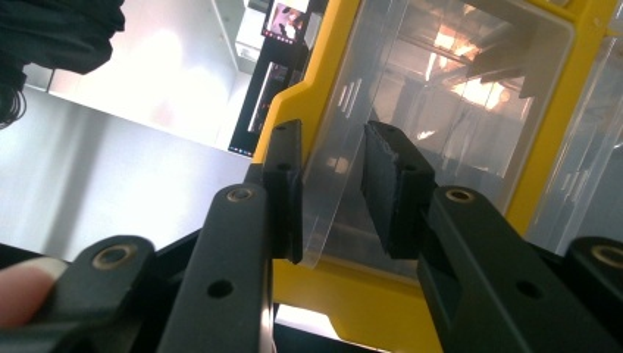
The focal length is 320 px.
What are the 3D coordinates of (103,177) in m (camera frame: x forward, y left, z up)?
(1.395, 0.915, -0.003)

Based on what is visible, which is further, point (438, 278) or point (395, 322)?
point (395, 322)

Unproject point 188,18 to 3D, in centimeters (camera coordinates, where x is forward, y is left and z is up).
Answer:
(188.9, 73.1, 94.3)

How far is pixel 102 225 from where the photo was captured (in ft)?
4.532

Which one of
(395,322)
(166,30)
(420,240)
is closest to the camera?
(420,240)

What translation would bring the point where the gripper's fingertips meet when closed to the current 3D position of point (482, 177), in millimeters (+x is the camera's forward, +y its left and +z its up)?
(17, -63, -5)

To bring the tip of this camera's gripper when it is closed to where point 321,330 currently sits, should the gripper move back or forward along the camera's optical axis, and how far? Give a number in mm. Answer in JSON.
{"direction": "forward", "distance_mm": 969}

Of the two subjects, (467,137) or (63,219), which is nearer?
(467,137)

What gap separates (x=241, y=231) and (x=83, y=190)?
64.55 inches

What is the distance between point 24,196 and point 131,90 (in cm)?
67.9

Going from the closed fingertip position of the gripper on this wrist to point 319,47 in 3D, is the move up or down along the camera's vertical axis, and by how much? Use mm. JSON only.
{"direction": "up", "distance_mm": 40}

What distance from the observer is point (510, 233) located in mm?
66

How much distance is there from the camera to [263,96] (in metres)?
1.480

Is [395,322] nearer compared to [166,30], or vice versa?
[395,322]

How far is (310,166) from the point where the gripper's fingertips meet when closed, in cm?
0.7

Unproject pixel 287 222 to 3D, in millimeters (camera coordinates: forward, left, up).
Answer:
(85, 6, -12)

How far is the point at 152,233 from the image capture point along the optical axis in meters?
1.408

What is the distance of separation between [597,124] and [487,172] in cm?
5.1

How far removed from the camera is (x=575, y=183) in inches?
5.23

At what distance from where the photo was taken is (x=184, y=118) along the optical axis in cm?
180.6

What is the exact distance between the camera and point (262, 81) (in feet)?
4.874

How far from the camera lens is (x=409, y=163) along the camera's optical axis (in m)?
0.085

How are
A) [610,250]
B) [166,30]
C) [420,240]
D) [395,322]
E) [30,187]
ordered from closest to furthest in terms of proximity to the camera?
1. [610,250]
2. [420,240]
3. [395,322]
4. [30,187]
5. [166,30]

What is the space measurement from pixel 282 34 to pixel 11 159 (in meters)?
1.294

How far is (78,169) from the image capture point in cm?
138.1

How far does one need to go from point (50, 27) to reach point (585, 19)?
4.830 ft

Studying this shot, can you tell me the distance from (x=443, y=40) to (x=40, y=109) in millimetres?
1768
